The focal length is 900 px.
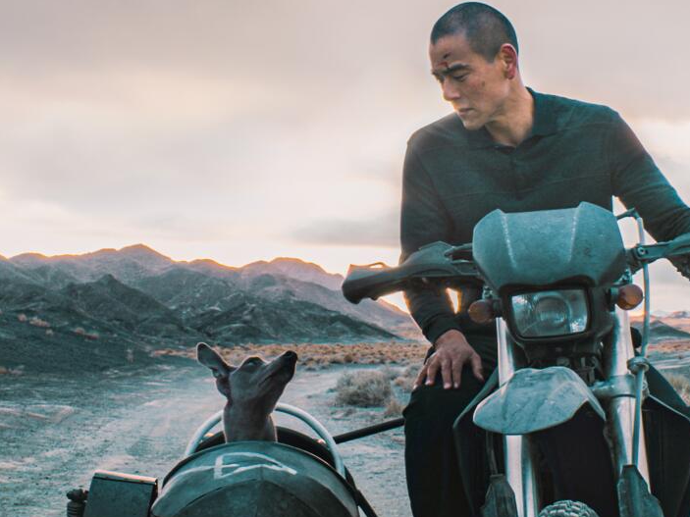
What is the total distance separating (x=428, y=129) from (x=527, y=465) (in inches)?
60.7

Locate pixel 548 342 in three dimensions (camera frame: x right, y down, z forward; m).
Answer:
(0.50, 0.21, 2.19)

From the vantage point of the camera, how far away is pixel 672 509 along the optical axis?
2622 mm

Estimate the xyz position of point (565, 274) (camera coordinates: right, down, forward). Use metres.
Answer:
(0.53, 0.04, 2.13)

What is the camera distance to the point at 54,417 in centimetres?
1574

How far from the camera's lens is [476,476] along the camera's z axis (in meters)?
2.64

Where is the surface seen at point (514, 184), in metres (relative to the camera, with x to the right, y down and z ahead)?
(0.60, -0.26, 3.14)

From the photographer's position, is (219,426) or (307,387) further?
(307,387)

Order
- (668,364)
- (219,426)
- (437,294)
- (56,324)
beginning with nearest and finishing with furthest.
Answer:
(437,294) < (219,426) < (668,364) < (56,324)

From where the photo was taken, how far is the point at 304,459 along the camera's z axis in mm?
2667

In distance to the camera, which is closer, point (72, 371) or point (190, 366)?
point (72, 371)

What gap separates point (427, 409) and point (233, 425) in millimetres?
623

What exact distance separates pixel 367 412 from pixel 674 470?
14.0 metres

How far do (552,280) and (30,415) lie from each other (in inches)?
583

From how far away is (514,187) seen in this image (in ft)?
10.3

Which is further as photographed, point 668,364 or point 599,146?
point 668,364

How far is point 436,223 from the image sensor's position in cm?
333

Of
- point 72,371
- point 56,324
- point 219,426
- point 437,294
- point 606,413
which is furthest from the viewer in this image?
point 56,324

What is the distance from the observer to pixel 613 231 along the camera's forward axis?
2.26 meters

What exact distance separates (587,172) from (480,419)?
1395 mm

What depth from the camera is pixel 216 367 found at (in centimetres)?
278

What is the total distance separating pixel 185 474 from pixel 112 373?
29.2 metres

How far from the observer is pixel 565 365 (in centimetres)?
224
